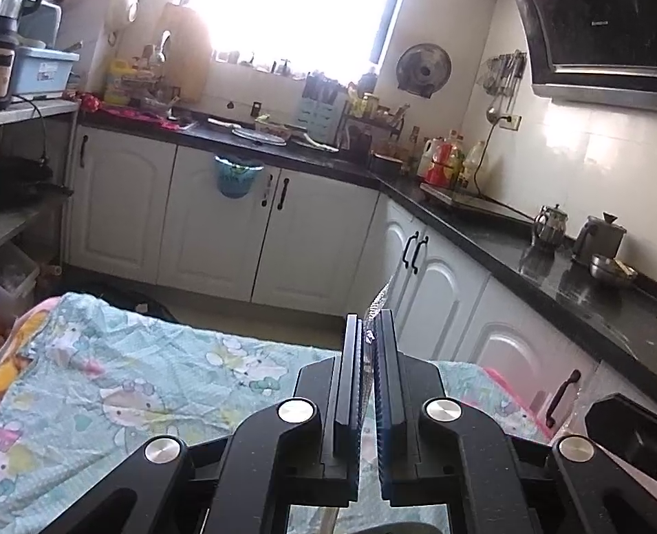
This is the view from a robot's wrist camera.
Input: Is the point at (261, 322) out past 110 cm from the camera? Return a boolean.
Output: true
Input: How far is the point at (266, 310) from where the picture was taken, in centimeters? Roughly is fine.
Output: 183 cm from the camera.
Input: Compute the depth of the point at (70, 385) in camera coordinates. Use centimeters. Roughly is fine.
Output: Looks like 44 cm.
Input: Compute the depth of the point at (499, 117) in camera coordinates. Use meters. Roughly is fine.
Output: The point at (499, 117) sits about 1.86 m away.
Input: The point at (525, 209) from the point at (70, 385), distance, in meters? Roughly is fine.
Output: That's roughly 1.68 m.
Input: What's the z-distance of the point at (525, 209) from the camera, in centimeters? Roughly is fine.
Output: Close to 162 cm.
